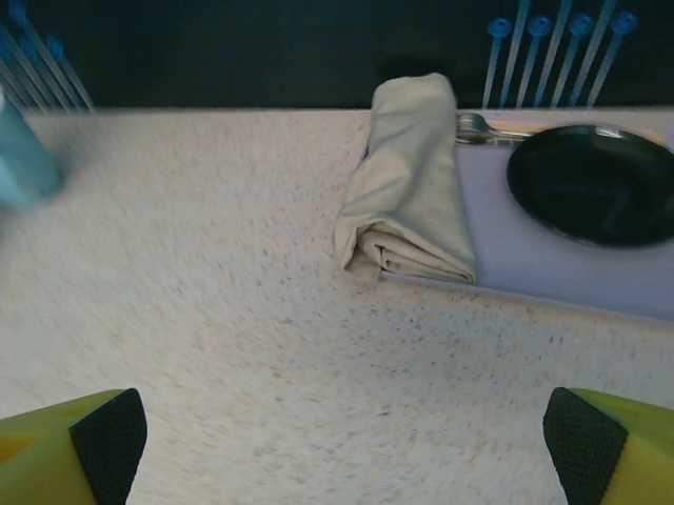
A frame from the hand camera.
**Question:** Give an estimate of the distance between pixel column 516, row 142 and pixel column 348, row 214. (Unit: millimetres) Number only.
**Answer:** 210

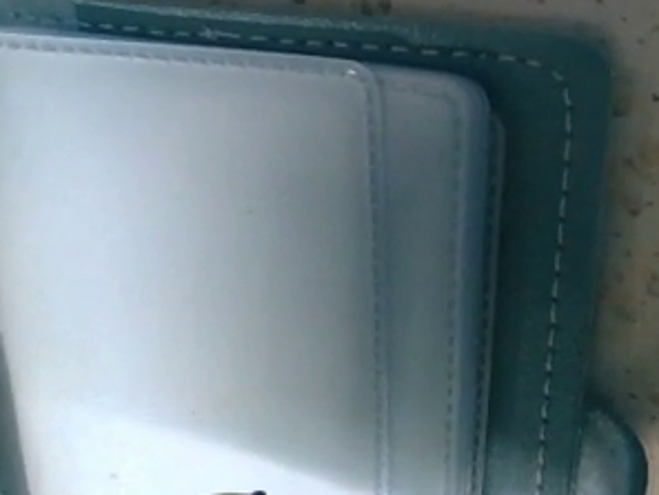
**Question:** Give an estimate of the distance between pixel column 165, row 360 and pixel column 351, row 385. (Unit: millimetres) Number only.
**Answer:** 24

